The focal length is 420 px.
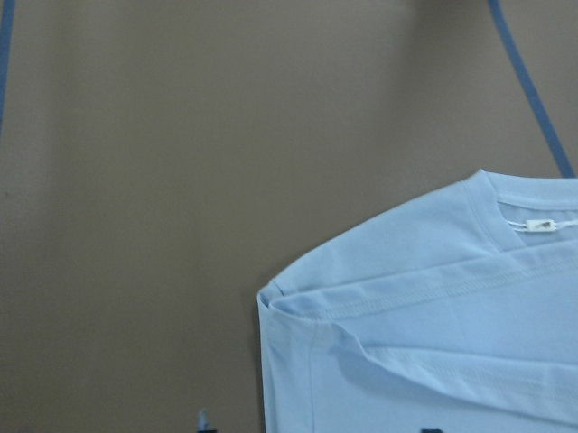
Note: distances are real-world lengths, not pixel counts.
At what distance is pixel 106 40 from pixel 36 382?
0.254 metres

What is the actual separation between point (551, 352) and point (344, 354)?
125 mm

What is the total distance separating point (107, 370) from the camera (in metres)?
0.242

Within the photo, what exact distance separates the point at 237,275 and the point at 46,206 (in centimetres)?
13.7

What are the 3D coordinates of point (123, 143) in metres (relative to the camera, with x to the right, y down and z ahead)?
(-0.118, -0.053, 0.298)

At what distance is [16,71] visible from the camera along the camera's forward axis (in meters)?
0.319

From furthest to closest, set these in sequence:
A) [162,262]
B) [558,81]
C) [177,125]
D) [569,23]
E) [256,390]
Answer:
[569,23] > [558,81] > [177,125] > [162,262] > [256,390]

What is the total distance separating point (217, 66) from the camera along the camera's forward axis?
1.072 ft

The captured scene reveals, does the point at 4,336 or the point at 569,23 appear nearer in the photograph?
the point at 4,336

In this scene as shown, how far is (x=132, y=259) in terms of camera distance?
26.7 cm

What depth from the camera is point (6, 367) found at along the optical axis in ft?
0.790

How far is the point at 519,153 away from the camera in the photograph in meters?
0.304

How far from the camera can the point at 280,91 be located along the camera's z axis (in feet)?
1.048

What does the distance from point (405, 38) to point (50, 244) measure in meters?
0.305

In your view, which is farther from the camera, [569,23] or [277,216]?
[569,23]

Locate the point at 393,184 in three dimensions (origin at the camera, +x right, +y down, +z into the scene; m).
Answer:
(0.072, -0.024, 0.292)

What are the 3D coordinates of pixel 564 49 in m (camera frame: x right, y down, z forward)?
(0.225, -0.139, 0.342)

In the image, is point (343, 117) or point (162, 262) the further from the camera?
point (343, 117)

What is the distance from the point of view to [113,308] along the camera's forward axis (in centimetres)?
25.5

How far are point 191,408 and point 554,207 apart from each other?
0.880 ft

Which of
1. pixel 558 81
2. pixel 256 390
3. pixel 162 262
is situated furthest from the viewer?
pixel 558 81

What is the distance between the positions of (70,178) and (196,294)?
0.399ft

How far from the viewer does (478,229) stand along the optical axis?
11.03 inches
